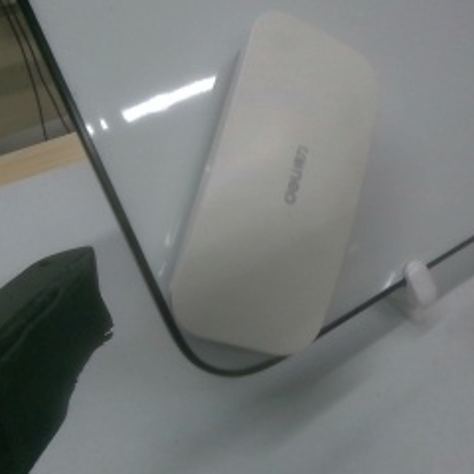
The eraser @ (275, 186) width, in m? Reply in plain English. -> To fit around the eraser @ (275, 186), the fingers should spread 0.06 m.
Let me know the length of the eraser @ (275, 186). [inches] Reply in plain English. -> Along its longest axis, the eraser @ (275, 186) measures 5 in.
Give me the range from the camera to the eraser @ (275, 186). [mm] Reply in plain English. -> The distance between the lens and the eraser @ (275, 186) is 164 mm.
